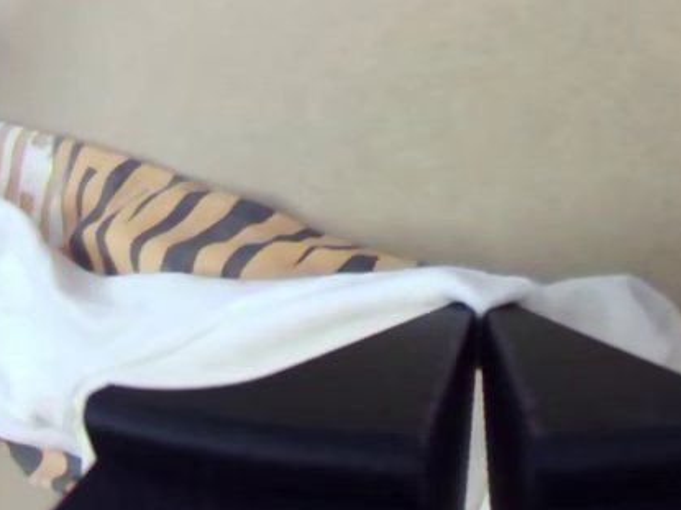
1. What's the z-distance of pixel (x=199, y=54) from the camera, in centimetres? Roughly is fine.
Approximately 29 centimetres.
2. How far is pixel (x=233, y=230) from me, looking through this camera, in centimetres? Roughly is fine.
Approximately 24 centimetres.
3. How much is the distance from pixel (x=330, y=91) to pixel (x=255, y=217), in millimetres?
Approximately 65 millimetres.
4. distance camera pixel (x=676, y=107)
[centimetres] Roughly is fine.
Approximately 18 centimetres.
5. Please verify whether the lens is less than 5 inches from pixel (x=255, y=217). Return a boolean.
False
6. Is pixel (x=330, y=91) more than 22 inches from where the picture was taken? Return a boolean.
False
